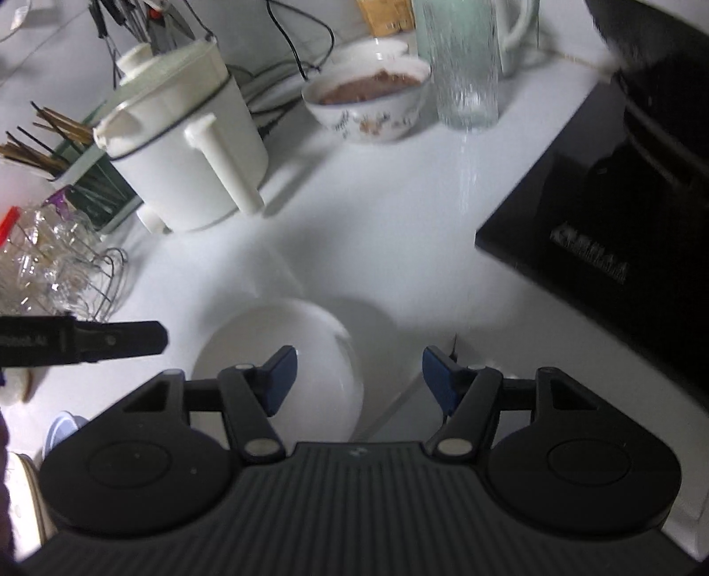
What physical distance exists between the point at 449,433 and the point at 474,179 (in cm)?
28.3

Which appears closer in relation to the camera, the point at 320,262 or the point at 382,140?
the point at 320,262

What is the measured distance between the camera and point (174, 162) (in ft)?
0.876

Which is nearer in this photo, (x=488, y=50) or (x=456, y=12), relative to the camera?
(x=456, y=12)

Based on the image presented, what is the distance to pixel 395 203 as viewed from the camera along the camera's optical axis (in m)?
0.300

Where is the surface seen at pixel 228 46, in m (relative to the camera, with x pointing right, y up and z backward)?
(-0.245, 0.425, -0.469)

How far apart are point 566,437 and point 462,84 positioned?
1.169ft

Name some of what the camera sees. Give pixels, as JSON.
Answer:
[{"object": "white bowl", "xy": [322, 369]}]

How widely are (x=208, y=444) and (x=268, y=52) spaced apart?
690mm

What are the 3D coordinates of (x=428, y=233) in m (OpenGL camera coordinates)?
(0.058, 0.034, -0.272)

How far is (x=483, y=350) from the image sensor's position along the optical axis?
20.7cm

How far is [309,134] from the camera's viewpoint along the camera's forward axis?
409mm

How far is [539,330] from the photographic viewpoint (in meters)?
0.204

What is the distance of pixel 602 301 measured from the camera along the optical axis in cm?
19.0

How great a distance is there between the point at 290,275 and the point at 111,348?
176 millimetres

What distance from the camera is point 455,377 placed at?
9.8 centimetres

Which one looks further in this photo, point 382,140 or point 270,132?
point 270,132

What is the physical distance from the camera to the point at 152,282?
0.322 metres
